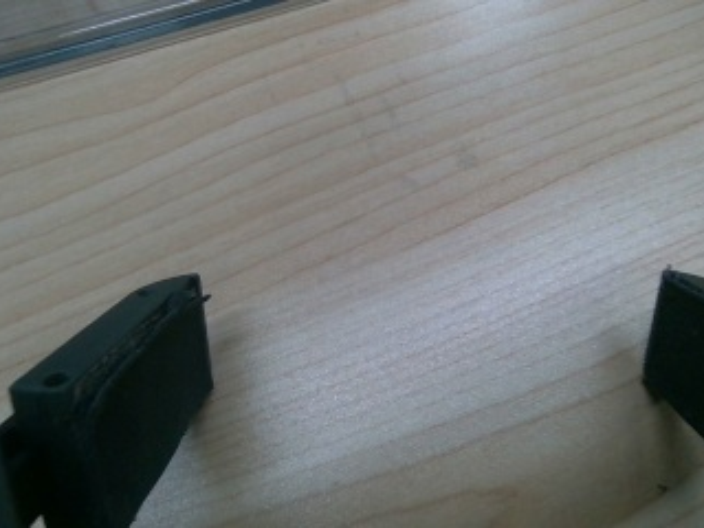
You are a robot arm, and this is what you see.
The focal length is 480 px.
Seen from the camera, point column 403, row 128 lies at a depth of 12.6 cm.
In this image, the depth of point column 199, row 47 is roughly 14.3 cm.
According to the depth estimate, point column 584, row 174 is 11.6 cm from the camera.
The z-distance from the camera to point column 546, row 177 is 11.7 cm.
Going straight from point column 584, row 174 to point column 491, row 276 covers 3.7 cm.
